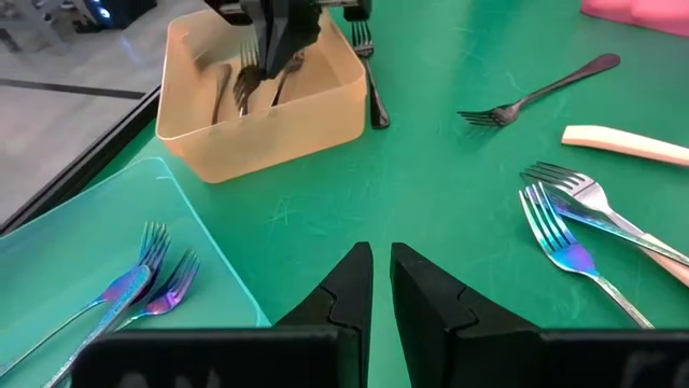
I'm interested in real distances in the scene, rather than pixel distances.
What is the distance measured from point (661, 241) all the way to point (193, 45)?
1.637ft

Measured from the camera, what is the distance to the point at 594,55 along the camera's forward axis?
372 mm

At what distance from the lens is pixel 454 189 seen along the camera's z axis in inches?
11.37

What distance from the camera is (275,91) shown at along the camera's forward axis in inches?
16.32

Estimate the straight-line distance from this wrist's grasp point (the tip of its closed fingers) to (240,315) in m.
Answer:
0.168

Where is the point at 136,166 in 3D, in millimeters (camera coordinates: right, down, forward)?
(-161, -23, 263)

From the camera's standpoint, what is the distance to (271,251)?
0.276 meters

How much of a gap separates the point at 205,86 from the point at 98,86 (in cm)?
241.1

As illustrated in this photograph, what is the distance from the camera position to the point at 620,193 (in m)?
0.263

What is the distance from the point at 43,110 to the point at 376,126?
271.8cm

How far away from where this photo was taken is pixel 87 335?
24.6cm

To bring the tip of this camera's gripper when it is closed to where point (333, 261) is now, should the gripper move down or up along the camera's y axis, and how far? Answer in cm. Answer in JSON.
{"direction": "down", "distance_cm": 2.9}

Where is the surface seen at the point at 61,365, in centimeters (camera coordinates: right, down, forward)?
(-19.5, 11.5, 23.5)

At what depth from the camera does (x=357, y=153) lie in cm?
33.1

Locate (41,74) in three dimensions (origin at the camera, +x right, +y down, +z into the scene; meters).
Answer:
(-2.216, -0.884, 2.494)

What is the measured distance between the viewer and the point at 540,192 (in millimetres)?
254

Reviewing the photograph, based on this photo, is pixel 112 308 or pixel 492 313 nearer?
pixel 492 313

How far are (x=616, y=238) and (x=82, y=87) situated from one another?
115.01 inches

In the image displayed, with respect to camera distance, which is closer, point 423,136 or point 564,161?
point 564,161

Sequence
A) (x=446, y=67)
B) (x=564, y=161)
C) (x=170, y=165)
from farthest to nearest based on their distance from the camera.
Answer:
(x=446, y=67) > (x=170, y=165) > (x=564, y=161)

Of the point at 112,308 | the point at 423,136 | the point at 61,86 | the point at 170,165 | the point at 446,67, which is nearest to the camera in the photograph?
the point at 112,308

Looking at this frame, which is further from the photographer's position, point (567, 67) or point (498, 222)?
point (567, 67)

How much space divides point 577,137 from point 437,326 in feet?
0.974

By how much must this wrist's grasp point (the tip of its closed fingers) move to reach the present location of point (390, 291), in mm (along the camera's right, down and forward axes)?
(19, 46, 132)

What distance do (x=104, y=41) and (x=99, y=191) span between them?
3.219 metres

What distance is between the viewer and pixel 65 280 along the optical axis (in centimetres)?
27.5

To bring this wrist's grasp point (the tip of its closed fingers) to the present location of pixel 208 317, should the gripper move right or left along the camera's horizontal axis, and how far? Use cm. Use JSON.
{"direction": "left", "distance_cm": 10.8}
